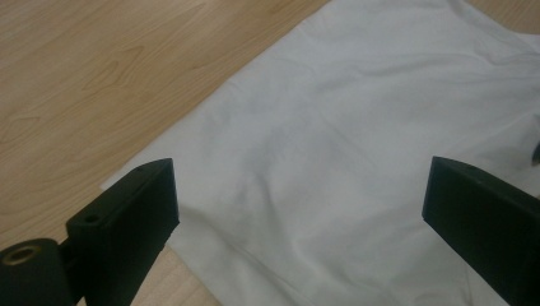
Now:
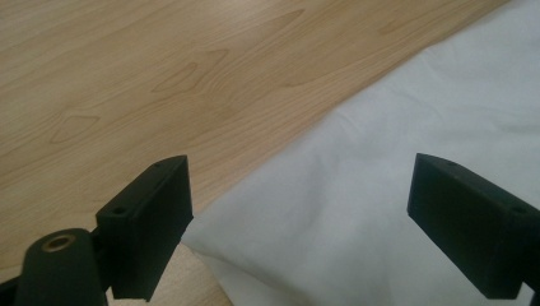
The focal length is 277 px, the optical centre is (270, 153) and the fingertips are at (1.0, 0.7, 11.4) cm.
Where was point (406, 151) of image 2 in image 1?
[288, 102]
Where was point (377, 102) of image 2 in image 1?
[261, 68]
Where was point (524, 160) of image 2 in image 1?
[383, 96]
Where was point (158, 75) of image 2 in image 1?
[86, 76]
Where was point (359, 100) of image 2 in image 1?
[246, 69]
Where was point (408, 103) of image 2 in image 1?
[287, 66]
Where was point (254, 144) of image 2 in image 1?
[169, 118]
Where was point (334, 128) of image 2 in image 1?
[224, 93]
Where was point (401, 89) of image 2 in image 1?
[282, 56]
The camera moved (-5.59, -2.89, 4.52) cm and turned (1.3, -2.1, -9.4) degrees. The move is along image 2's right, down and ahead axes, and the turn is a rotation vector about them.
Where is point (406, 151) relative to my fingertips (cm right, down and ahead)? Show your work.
In image 1: (288, 102)
Lens distortion: small
With the camera's turn undone = (288, 102) rotated by (-1.3, 2.1, 9.4) degrees = (306, 113)
Disparity in x = 306 − 406 = -100 px
Pixels from centre = 306 − 270 = 36 px
Depth = (focal length × move right − pixels from centre × move ahead) / disparity = (277 × (-5.59) − 36 × 4.52) / (-100) = (-1548.43 − 162.72) / (-100) = -1711.15 / (-100) = 17.1 cm
Right of the camera = (x − centre x) × depth / focal length = (406 − 270) × 17.1 / 277 = 8.4 cm
Down from the camera = (y − centre y) × depth / focal length = (151 − 153) × 17.1 / 277 = -0.1 cm
Offset = (right, down, depth) − fingertips = (8.4, -0.1, 17.1) − (1.0, 0.7, 11.4) = (7.4, -0.8, 5.7) cm
Between the fingers? no
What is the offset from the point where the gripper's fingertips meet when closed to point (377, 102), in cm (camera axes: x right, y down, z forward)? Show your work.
In image 1: (261, 68)
Lens distortion: small
With the camera's turn undone = (261, 68) rotated by (-1.3, 2.1, 9.4) degrees = (285, 75)
Disparity in x = 285 − 377 = -92 px
Pixels from centre = 285 − 270 = 15 px
Depth = (focal length × move right − pixels from centre × move ahead) / disparity = (277 × (-5.59) − 15 × 4.52) / (-92) = (-1548.43 − 67.8) / (-92) = -1616.23 / (-92) = 17.6 cm
Right of the camera = (x − centre x) × depth / focal length = (377 − 270) × 17.6 / 277 = 6.8 cm
Down from the camera = (y − centre y) × depth / focal length = (102 − 153) × 17.6 / 277 = -3.2 cm
Offset = (right, down, depth) − fingertips = (6.8, -3.2, 17.6) − (1.0, 0.7, 11.4) = (5.8, -3.9, 6.2) cm
Between the fingers? no
